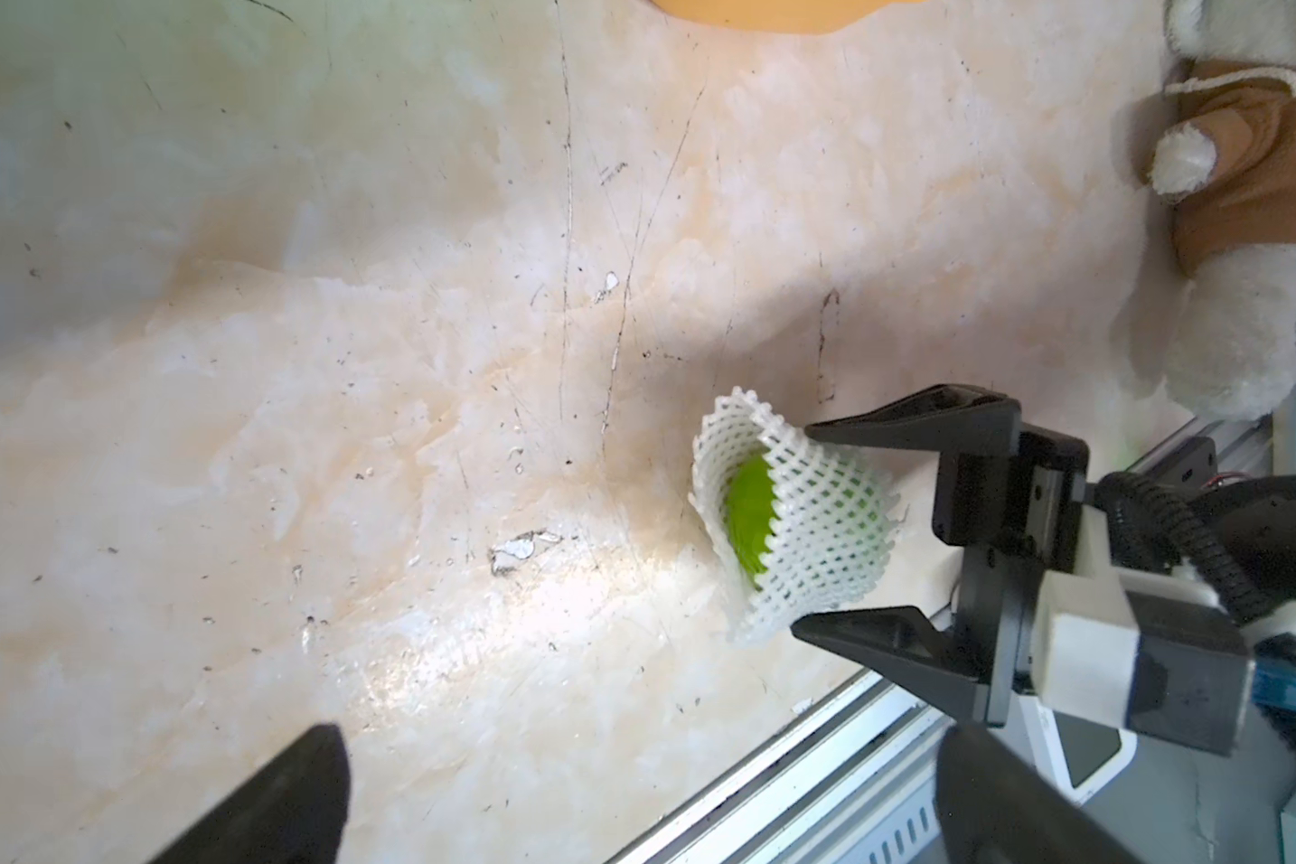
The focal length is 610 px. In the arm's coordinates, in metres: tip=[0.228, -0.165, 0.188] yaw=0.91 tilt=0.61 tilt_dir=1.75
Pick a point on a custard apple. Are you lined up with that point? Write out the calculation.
Custard apple: pixel (750, 516)
Where the gripper would land if lowered straight down: (463, 532)
Offset right in the picture ≈ 0.106 m
Offset up in the picture ≈ 0.007 m
Picture right, in the arm's axes = (cos(yaw), sin(yaw)) = (cos(0.91), sin(0.91)) = (0.614, 0.790)
Picture up, in the arm's axes = (-sin(yaw), cos(yaw)) = (-0.790, 0.614)
Move = offset right × picture right + offset up × picture up = 0.106 × (0.614, 0.790) + 0.007 × (-0.790, 0.614) = (0.060, 0.088) m
Target = tip + move = (0.228, -0.165) + (0.060, 0.088) = (0.288, -0.077) m
Length of the move = √(0.060² + 0.088²) = 0.107 m
Lined up (within 0.02 m)? 0.107 ≥ 0.02, so no
